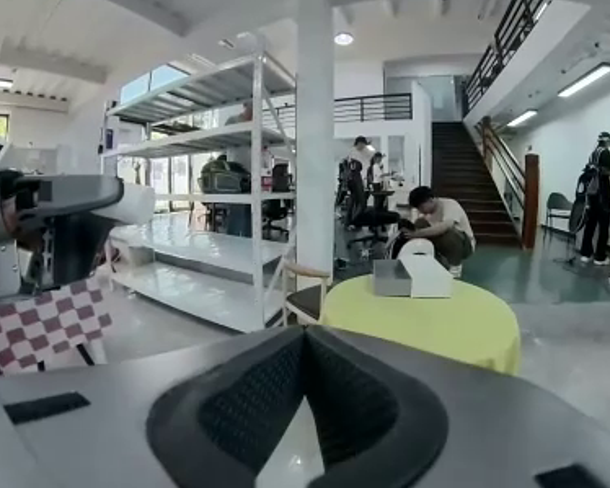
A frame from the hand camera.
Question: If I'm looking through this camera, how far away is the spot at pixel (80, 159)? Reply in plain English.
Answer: The spot at pixel (80, 159) appears at a camera distance of 3.908 m.

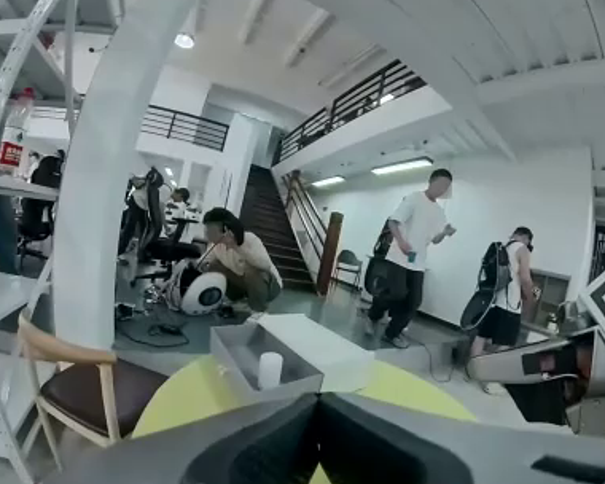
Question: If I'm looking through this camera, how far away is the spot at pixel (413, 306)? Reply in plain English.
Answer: The spot at pixel (413, 306) appears at a camera distance of 2.057 m.

